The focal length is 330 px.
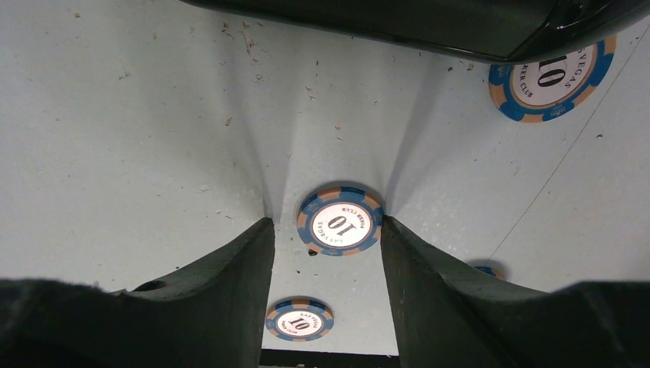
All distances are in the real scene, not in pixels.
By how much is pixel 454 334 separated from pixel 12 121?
156 mm

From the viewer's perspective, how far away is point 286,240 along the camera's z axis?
0.16 metres

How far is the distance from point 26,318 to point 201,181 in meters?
0.11

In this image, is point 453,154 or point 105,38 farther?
point 453,154

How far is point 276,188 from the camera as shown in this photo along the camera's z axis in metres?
0.14

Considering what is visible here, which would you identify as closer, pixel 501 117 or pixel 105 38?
pixel 105 38

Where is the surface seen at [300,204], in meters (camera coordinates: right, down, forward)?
(-0.011, 0.009, 0.145)

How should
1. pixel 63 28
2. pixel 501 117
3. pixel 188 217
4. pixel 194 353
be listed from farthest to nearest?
pixel 188 217
pixel 501 117
pixel 63 28
pixel 194 353

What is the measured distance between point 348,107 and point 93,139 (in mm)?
96

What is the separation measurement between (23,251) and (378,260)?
170 mm

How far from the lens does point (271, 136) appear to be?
126mm

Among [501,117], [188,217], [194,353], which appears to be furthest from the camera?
[188,217]

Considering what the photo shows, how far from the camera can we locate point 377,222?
15.1 centimetres

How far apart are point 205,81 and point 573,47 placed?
0.11 meters

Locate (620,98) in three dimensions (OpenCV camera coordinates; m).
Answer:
(0.110, -0.032, 0.121)

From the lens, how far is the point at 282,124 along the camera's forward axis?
0.403 ft

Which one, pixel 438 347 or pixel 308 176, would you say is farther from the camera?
pixel 308 176

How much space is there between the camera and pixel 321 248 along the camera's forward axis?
0.524ft

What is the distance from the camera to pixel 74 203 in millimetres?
141

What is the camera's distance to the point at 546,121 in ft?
0.40

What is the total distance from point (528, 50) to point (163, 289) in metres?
0.11

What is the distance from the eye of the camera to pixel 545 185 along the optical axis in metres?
0.14

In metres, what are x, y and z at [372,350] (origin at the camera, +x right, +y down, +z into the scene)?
(0.032, 0.113, 0.223)
